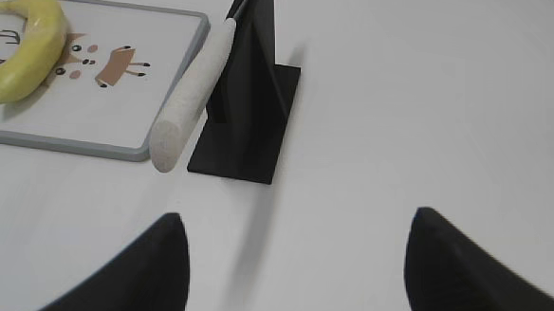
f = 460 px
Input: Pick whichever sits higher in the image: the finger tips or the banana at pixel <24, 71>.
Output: The banana at pixel <24, 71>.
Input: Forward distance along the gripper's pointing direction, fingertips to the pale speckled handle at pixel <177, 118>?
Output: 15cm.
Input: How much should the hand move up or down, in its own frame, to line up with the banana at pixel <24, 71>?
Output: Down by 4cm.
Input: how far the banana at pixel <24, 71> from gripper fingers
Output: 43cm.
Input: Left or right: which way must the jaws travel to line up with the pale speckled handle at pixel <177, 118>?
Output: Left.
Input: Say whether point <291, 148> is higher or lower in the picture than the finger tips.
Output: Higher.
